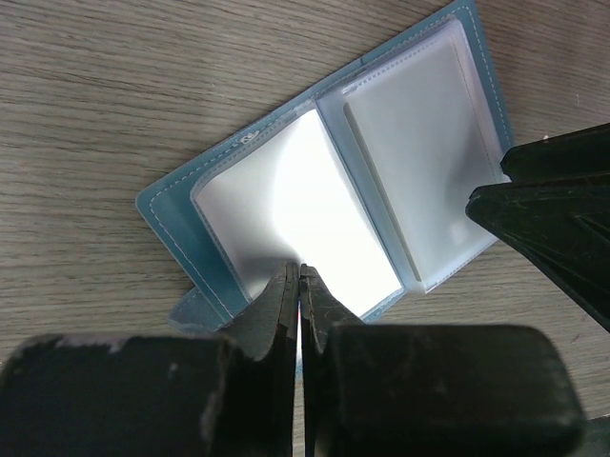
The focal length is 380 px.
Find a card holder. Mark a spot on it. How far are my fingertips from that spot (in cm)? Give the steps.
Where the fingertips would meet: pixel (297, 276), depth ≈ 14.9 cm
Card holder: pixel (350, 183), depth ≈ 14.8 cm
Forward = object depth - fingertip depth = 14.8 - 14.9 = -0.1 cm
Right of the fingertips ≈ 2.1 cm
Down from the fingertips ≈ -3.7 cm
Total distance = √(forward² + right² + down²) = √((-0.1)² + 2.1² + (-3.7)²) = 4.3 cm
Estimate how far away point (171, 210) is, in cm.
13.1
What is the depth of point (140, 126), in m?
0.13
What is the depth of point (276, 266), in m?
0.14
